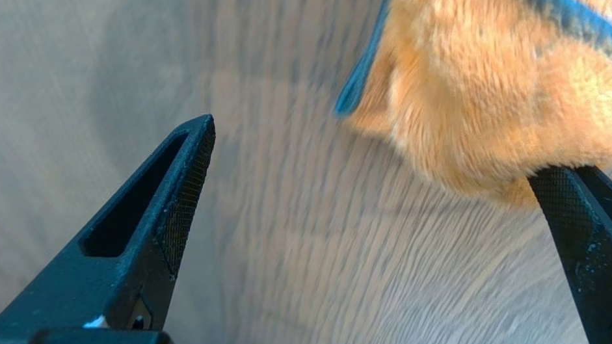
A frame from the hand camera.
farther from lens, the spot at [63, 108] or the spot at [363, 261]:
The spot at [363, 261]
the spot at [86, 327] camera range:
2.5 inches
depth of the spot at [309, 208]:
9.2 inches
